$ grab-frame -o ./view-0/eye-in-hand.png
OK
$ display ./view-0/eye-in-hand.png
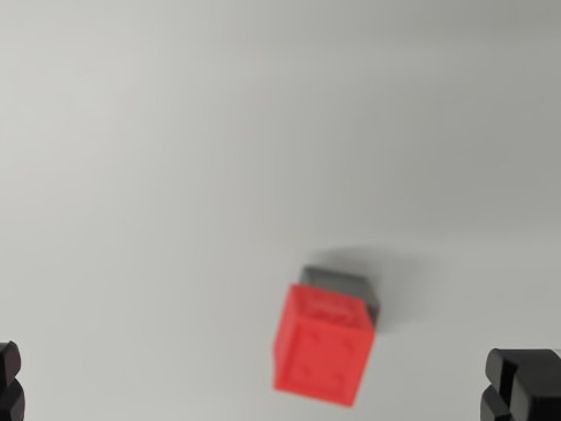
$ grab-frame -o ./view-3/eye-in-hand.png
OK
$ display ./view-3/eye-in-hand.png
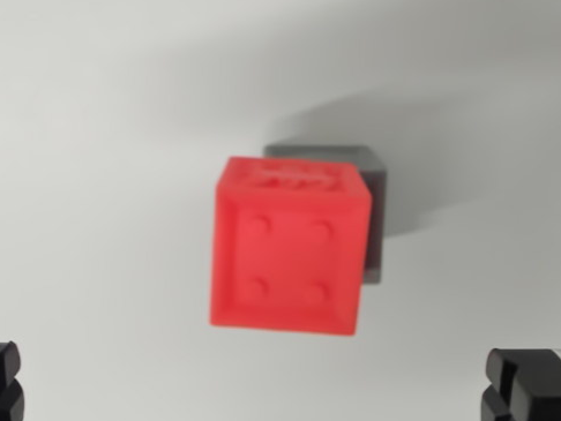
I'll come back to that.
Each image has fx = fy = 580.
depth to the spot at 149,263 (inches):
13
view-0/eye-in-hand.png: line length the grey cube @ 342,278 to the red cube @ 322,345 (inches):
4
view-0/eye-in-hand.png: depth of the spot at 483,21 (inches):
17
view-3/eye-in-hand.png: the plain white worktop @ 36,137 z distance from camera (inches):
12
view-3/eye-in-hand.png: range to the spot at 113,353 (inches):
13
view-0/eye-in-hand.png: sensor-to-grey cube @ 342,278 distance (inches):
18
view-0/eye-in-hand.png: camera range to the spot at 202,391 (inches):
20
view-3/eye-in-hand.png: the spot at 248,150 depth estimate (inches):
12
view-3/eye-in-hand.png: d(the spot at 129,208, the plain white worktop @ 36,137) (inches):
2
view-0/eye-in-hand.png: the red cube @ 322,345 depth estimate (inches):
15
